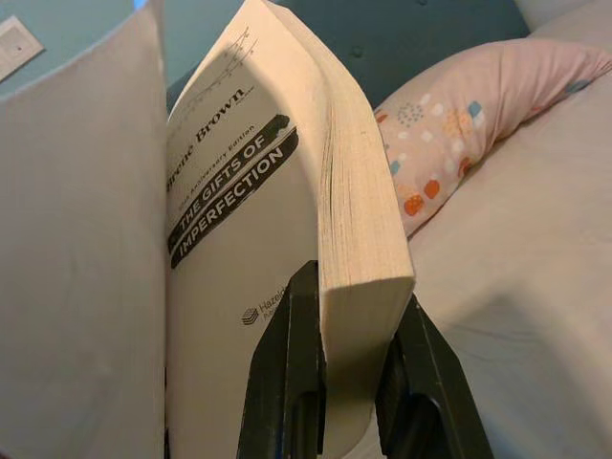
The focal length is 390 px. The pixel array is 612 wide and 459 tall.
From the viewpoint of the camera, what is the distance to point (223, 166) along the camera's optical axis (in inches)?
6.29

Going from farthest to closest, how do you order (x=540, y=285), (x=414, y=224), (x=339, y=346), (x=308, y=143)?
(x=414, y=224)
(x=540, y=285)
(x=308, y=143)
(x=339, y=346)

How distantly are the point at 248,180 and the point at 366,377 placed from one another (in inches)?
3.56

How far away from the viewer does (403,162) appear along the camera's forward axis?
2.077 ft

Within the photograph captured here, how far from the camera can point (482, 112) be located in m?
0.64

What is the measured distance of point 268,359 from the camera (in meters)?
0.07

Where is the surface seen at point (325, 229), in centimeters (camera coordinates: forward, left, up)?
(7.0, -0.4, -0.1)

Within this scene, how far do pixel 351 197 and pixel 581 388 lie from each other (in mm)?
292

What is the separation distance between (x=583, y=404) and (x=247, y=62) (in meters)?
0.30

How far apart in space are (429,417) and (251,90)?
140 millimetres

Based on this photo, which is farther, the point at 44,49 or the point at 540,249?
the point at 44,49

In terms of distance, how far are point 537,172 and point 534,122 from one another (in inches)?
6.81

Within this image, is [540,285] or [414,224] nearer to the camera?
[540,285]

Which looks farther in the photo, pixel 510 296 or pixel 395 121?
pixel 395 121

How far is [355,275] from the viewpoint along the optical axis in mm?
63

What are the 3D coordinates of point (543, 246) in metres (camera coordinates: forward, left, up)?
(0.409, -0.254, -0.024)

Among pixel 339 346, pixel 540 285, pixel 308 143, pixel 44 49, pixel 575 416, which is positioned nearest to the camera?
pixel 339 346

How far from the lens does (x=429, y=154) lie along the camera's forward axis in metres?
0.63

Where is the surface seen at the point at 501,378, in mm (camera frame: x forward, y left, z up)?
(317, -162, -128)

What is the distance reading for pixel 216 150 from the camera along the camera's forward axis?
16.8 cm

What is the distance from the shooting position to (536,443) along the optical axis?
259 millimetres

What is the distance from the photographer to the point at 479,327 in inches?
14.86
